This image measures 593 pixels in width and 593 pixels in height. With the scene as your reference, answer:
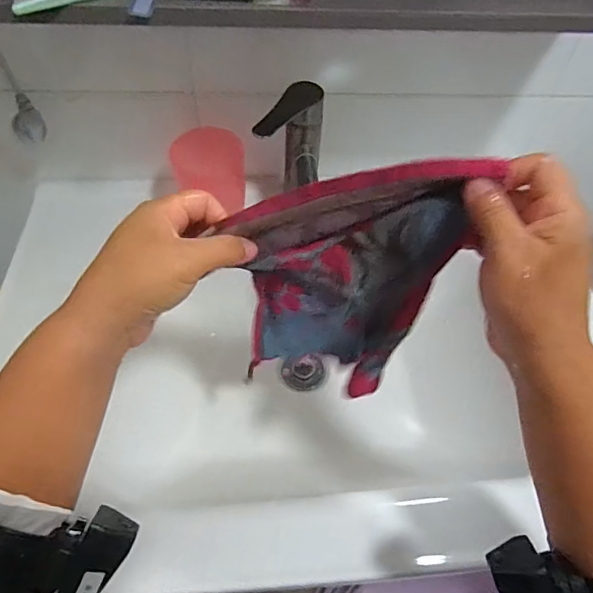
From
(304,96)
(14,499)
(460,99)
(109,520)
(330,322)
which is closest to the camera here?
(14,499)

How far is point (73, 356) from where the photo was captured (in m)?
0.269

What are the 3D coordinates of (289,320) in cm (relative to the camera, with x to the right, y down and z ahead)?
(-0.5, 2.1, 42.0)

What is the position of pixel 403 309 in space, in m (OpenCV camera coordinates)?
(0.085, 0.011, 0.378)

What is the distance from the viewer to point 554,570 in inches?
10.55

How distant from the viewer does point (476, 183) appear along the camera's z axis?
0.284 meters

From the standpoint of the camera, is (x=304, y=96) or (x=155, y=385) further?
(x=155, y=385)

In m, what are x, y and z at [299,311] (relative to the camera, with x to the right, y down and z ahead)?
(0.003, 0.013, 0.414)

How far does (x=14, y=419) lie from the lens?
25.6 centimetres

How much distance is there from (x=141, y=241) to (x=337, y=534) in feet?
1.022

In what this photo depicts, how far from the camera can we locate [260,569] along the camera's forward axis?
16.69 inches

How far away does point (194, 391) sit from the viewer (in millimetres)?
633

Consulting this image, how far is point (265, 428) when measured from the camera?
625mm

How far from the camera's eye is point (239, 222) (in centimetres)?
31.8

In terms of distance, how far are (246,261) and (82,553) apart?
0.206 metres

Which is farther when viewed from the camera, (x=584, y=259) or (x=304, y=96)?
(x=304, y=96)

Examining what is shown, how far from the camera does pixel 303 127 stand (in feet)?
1.809

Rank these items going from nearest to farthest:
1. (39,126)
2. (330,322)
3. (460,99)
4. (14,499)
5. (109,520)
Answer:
(14,499)
(109,520)
(330,322)
(39,126)
(460,99)

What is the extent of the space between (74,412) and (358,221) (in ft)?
0.694

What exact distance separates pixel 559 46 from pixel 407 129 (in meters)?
0.201

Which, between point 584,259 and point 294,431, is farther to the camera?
point 294,431

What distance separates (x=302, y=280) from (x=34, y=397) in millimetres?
202

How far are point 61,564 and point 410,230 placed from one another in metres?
0.301
